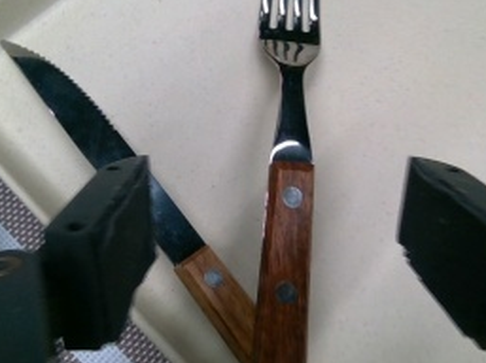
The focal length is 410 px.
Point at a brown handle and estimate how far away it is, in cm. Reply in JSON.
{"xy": [280, 312], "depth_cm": 11.3}
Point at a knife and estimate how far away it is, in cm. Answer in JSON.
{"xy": [218, 293], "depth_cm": 12.5}
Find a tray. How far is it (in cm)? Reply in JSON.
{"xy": [479, 72], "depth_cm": 16.4}
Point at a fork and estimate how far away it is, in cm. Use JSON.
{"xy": [290, 38], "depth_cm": 15.6}
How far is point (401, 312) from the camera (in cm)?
14.1
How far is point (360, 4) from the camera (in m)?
0.167
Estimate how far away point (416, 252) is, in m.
0.096
